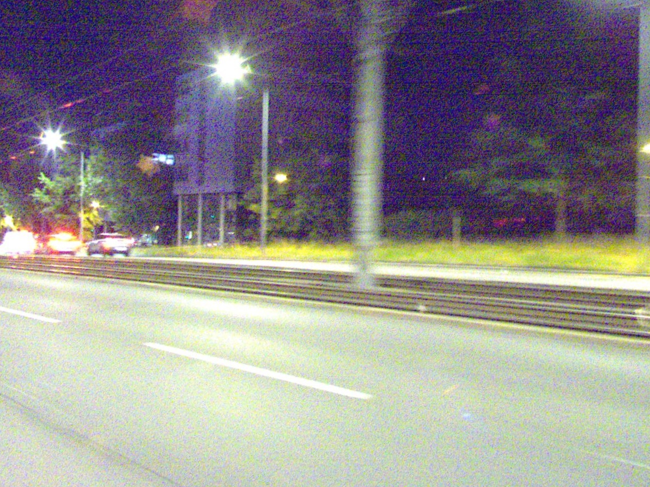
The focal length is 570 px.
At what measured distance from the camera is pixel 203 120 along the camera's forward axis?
216 feet

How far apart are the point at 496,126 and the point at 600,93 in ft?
21.3

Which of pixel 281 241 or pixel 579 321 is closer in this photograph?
pixel 579 321

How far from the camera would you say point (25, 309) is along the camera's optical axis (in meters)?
10.3

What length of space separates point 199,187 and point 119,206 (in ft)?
52.0

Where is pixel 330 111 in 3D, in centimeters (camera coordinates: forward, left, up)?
(6806, -66, 1543)

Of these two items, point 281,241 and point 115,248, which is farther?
point 281,241

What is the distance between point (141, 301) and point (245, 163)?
50645mm

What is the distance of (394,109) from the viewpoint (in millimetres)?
75466

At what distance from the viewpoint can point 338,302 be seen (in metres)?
10.6

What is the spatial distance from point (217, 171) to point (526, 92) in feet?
124

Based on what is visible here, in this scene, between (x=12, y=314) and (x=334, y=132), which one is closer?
(x=12, y=314)

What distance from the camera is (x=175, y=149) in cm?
7023

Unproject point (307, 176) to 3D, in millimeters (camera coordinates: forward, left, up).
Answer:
(44960, 1364, 5189)

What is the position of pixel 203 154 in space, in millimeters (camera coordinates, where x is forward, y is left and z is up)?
(66042, 14009, 10007)

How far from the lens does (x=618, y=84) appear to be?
31276mm

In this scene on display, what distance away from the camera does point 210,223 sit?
6485 cm

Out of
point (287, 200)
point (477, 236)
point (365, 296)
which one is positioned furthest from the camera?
point (287, 200)

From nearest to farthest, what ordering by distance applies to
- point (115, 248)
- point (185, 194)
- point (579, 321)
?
1. point (579, 321)
2. point (115, 248)
3. point (185, 194)

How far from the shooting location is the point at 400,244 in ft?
144

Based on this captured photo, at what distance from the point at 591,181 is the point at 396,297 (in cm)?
2307

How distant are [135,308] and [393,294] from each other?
4.90 metres

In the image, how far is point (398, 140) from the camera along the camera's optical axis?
250ft
